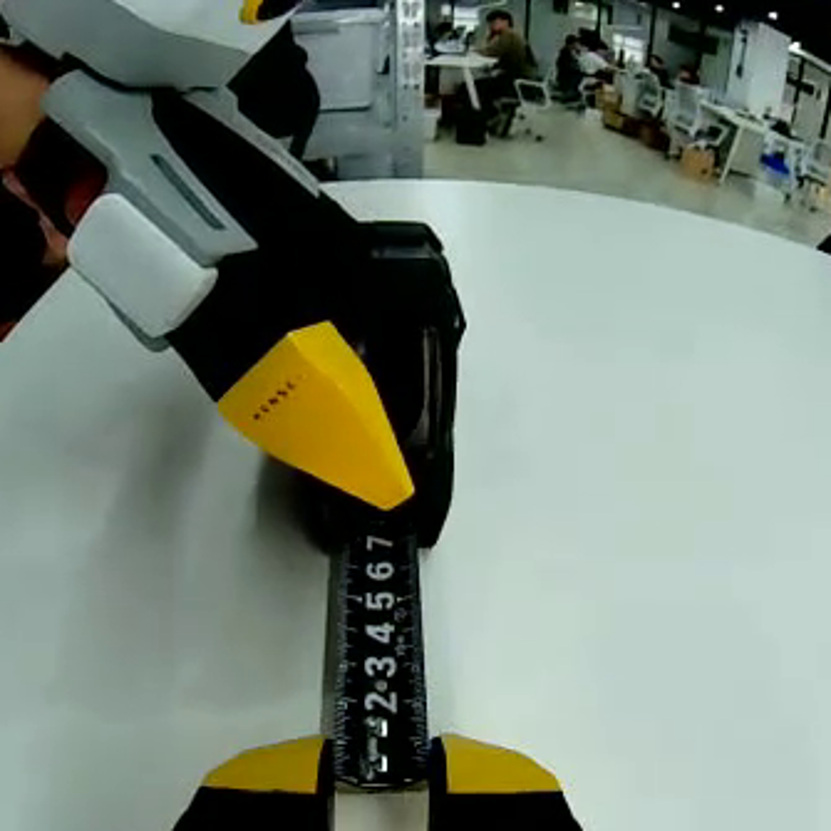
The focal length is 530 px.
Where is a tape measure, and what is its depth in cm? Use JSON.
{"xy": [380, 675], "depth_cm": 12.0}
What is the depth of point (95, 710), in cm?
13.6
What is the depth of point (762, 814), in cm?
10.6
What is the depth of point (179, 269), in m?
0.09
